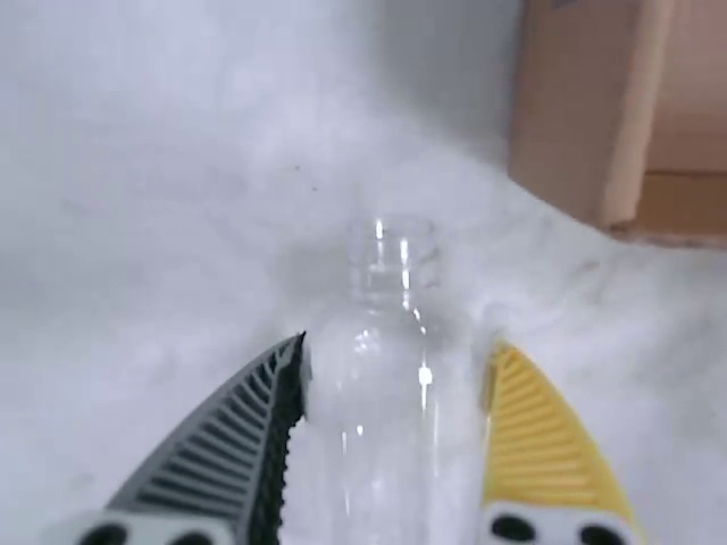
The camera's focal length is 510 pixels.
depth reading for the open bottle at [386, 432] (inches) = 5.5
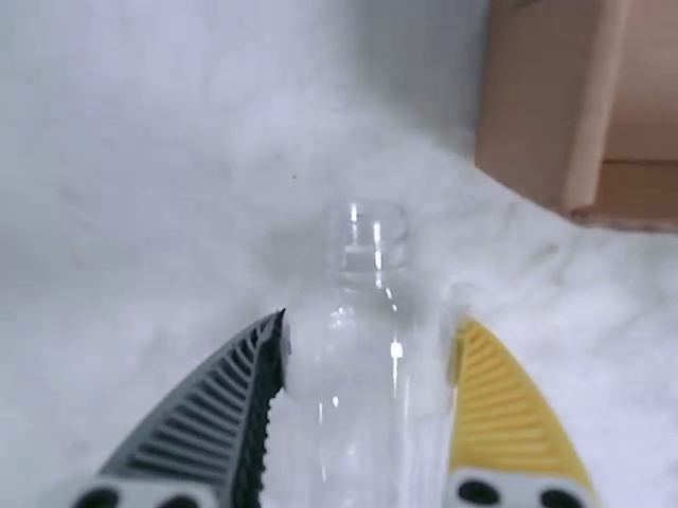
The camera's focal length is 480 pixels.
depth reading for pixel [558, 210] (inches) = 2.9
